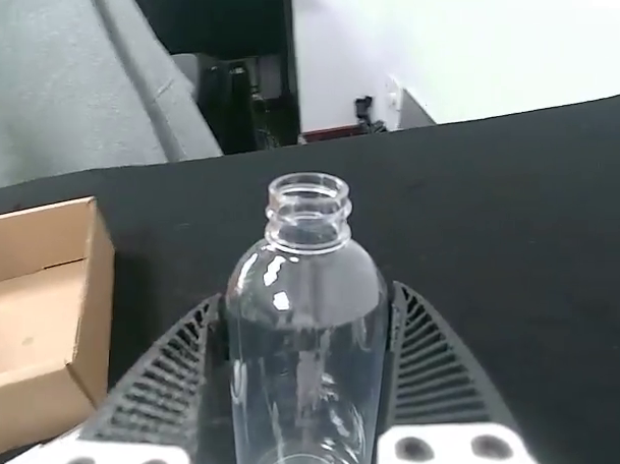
**Question:** For this image, determine the depth of pixel (387, 208). No need to be exact. Spell it out.
**Answer:** three hundred fifty-nine millimetres

**Question:** For this image, determine the depth of pixel (502, 10). No need to be exact. Spell it out.
**Answer:** eight hundred eight millimetres

**Question:** For this image, determine the depth of pixel (81, 268). No need to be exact. Spell it out.
**Answer:** three hundred forty-four millimetres

**Question:** For this image, determine the depth of pixel (54, 335). No need to be exact. Spell it out.
**Answer:** two hundred ninety-six millimetres

**Question:** For this image, determine the depth of pixel (100, 387). No need to be exact. Spell it out.
**Answer:** two hundred fifty-one millimetres

**Question:** For this image, determine the depth of pixel (590, 141). No need to be exact. Spell it out.
**Answer:** four hundred millimetres

